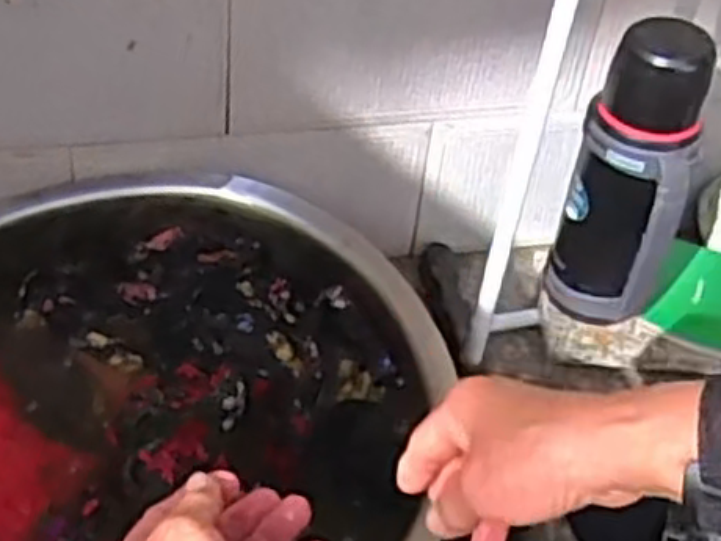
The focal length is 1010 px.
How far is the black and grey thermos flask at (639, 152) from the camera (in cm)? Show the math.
Opposite edges: (675, 16), (592, 325)
True size ≈ 33.4 cm
Size in pixels = √((675 − 592)² + (325 − 16)²) = 320 px
Depth = focal length × true size ÷ size in pixels = 1010 × 33.4 ÷ 320 = 105.4 cm
